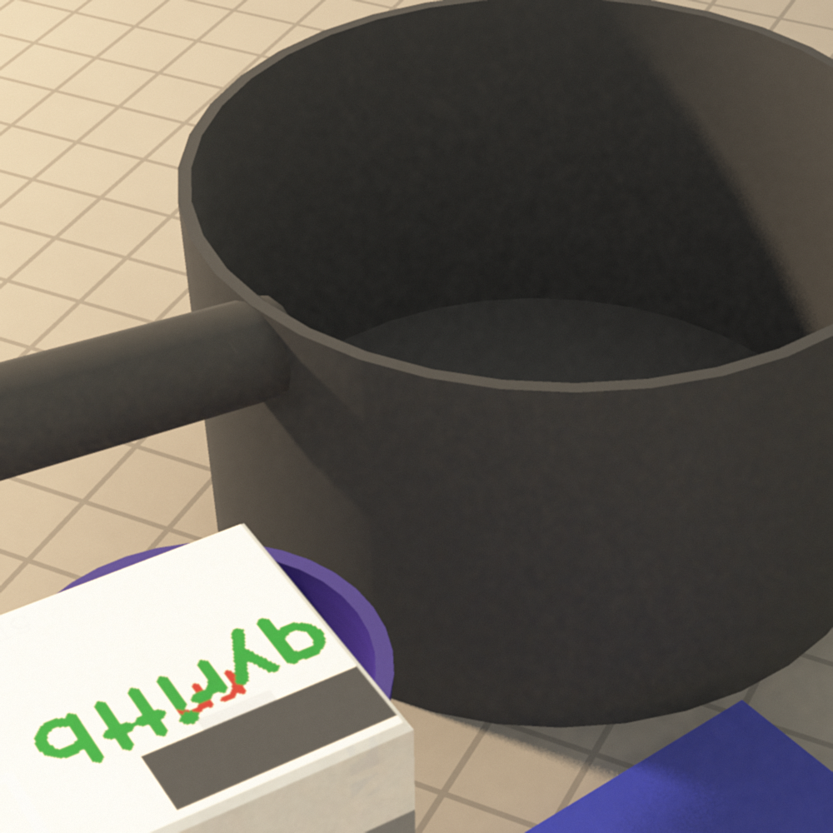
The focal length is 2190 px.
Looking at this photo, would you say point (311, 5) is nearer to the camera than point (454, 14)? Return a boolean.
False
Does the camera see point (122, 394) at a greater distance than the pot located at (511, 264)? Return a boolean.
False
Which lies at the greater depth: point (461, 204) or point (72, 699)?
point (461, 204)
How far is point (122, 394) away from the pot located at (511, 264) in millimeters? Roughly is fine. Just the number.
202
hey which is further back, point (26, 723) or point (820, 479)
point (820, 479)
